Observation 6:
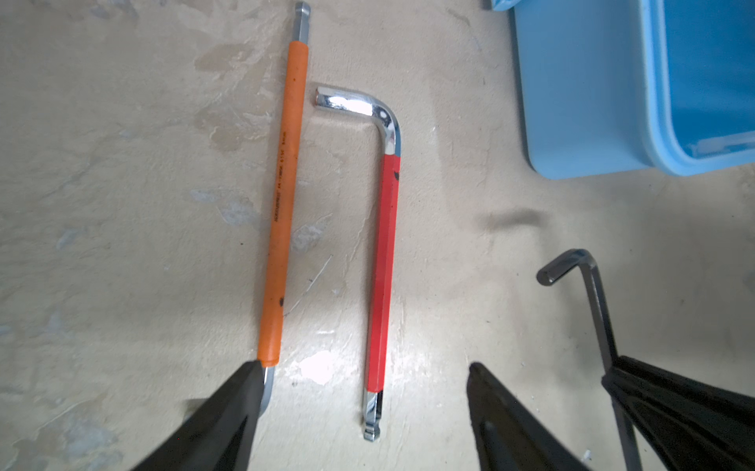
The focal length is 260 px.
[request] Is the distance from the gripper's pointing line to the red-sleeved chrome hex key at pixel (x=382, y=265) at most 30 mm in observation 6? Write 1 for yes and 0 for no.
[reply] 1
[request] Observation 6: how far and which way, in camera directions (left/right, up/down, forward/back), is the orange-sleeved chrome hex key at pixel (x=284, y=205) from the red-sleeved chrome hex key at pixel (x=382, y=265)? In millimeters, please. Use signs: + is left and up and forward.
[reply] (+51, +31, -15)
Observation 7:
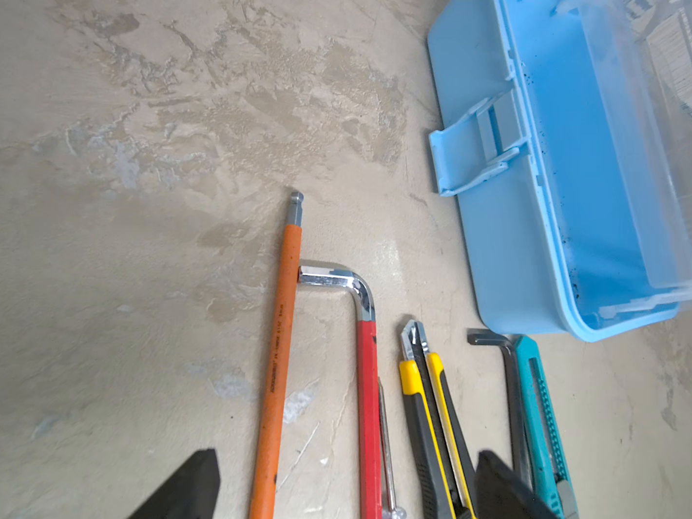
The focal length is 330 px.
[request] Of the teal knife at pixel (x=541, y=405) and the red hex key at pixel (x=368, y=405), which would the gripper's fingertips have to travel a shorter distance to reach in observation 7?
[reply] red hex key
